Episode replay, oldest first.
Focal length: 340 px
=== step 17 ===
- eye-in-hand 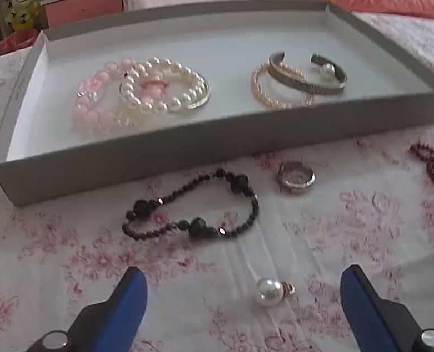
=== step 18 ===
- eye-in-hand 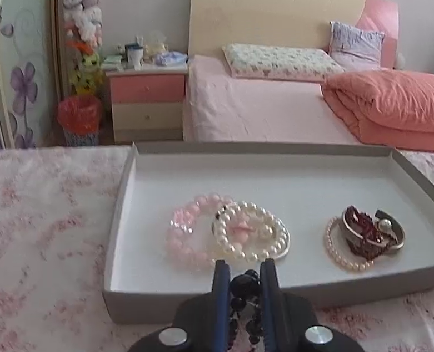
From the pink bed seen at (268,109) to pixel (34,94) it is 50.7 inches.
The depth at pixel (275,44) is 82.1 inches.
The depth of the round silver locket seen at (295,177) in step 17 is 7.7 inches.
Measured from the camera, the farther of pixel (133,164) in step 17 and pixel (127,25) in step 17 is pixel (127,25) in step 17.
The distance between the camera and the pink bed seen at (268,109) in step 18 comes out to 55.9 inches.
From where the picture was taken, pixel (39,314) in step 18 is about 8.2 inches away.
